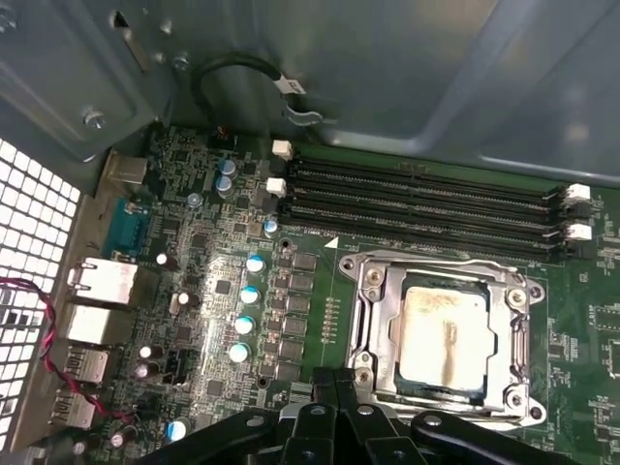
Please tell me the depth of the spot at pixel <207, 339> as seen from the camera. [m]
0.180m
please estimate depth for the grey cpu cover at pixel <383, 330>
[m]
0.177m
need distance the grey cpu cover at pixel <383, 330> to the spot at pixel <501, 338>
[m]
0.055m
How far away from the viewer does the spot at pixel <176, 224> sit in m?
0.193m
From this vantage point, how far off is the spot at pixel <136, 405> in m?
0.158m
